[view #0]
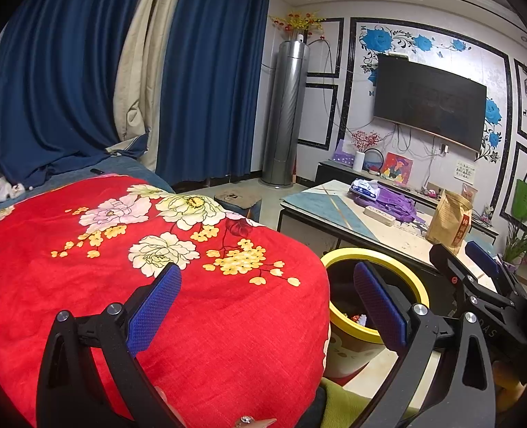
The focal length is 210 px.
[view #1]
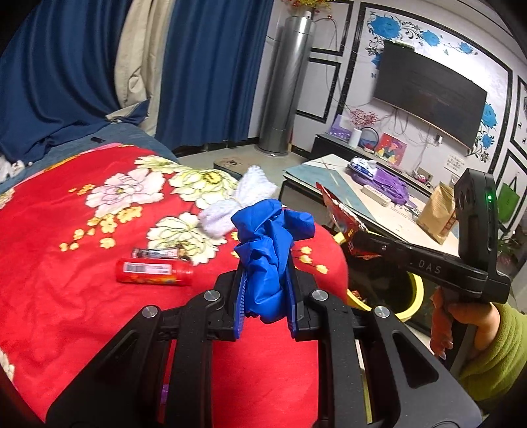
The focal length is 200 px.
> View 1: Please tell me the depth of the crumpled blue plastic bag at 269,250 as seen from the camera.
Approximately 96 mm
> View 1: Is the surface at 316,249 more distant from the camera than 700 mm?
No
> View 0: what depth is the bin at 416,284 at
Approximately 369 mm
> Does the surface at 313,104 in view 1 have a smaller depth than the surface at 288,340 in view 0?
No
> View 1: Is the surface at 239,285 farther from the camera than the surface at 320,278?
No
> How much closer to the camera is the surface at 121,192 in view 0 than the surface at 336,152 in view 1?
1409 mm
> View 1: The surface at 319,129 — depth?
Approximately 2278 mm
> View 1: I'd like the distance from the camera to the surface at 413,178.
Approximately 1589 mm
